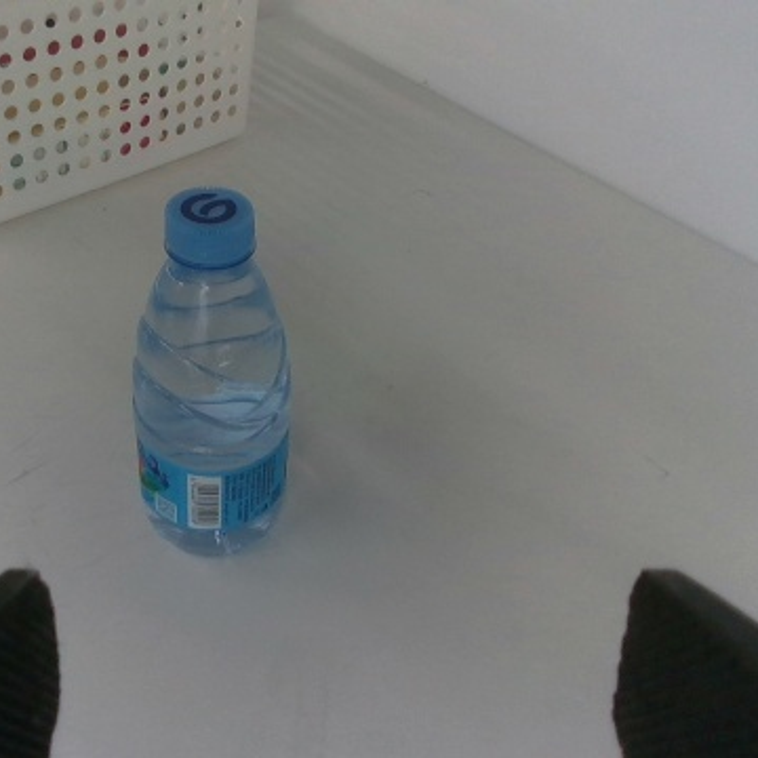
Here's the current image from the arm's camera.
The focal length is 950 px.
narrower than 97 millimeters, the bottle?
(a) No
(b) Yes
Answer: (b) Yes
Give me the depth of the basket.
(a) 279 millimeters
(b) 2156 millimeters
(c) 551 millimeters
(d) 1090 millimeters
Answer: (c) 551 millimeters
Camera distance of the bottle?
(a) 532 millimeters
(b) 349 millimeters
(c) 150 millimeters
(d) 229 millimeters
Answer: (b) 349 millimeters
